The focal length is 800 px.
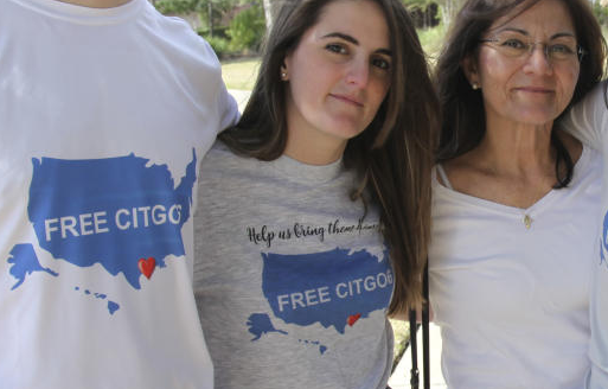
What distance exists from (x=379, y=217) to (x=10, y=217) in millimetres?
1044

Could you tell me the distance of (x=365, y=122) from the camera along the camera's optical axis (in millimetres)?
2308

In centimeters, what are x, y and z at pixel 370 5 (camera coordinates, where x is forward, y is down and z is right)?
(235, -56, 20)

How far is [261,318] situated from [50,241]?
63 cm

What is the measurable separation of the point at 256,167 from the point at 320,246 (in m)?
0.28

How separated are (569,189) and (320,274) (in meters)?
0.86

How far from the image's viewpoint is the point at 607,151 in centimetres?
237

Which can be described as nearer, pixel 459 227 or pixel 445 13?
pixel 459 227

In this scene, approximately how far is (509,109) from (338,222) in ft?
2.30

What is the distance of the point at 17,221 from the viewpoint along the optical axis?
5.67 ft

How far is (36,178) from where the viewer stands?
1734 millimetres

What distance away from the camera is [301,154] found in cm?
233

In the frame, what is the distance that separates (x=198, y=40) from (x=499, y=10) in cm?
97

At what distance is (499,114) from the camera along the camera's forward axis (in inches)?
103

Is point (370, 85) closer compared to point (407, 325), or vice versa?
point (370, 85)

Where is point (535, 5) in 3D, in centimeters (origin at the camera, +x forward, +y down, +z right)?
(249, -61, 74)

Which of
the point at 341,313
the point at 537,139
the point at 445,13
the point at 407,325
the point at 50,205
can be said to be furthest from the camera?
the point at 445,13

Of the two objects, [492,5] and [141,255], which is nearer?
[141,255]

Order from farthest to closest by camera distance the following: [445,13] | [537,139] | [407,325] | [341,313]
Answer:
[445,13] → [407,325] → [537,139] → [341,313]

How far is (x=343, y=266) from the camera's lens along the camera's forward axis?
2249mm

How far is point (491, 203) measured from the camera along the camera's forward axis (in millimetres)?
2487

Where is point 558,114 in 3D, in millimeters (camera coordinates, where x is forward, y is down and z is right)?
(2582, -263, 843)

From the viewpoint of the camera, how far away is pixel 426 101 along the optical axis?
8.19 ft
